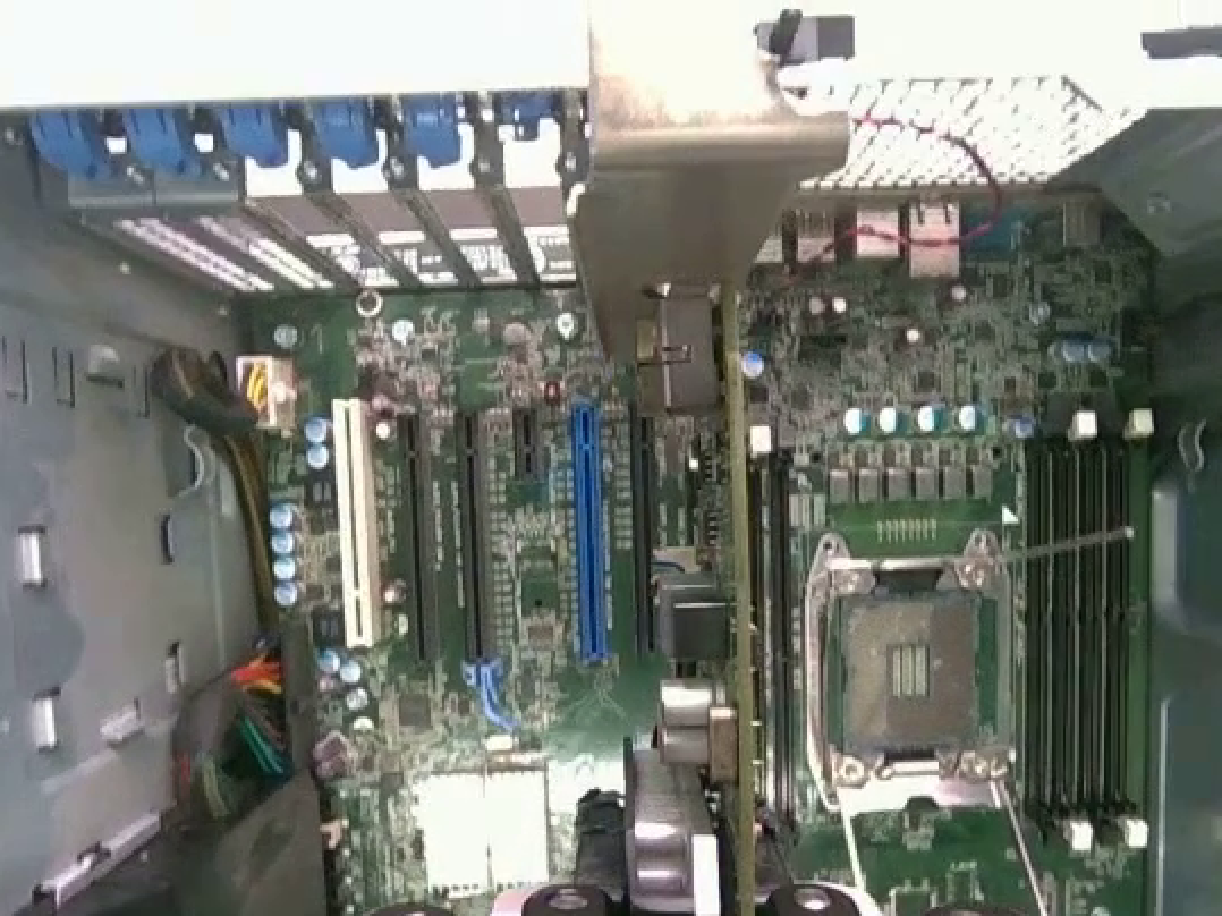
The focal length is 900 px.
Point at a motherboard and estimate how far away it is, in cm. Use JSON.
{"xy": [490, 522], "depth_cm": 32.2}
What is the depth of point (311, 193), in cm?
21.1
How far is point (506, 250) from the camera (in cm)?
27.0
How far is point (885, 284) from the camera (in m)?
0.318
